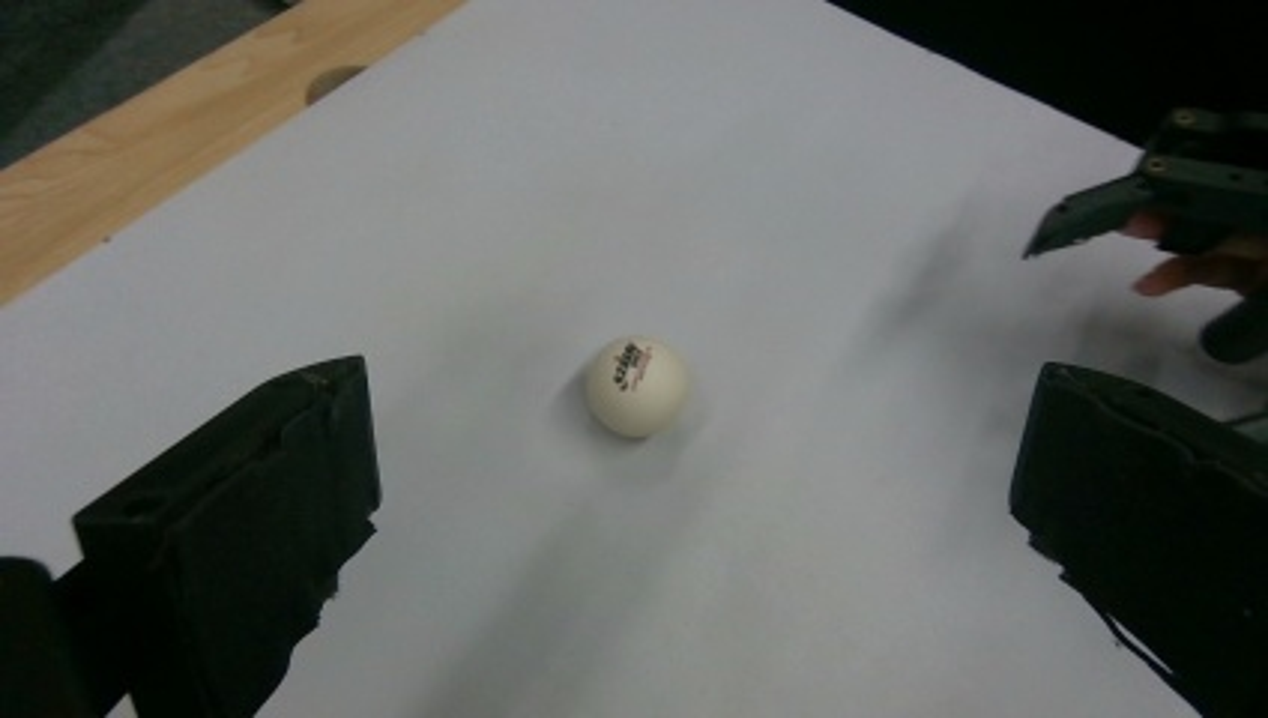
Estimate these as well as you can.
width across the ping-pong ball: 0.037 m
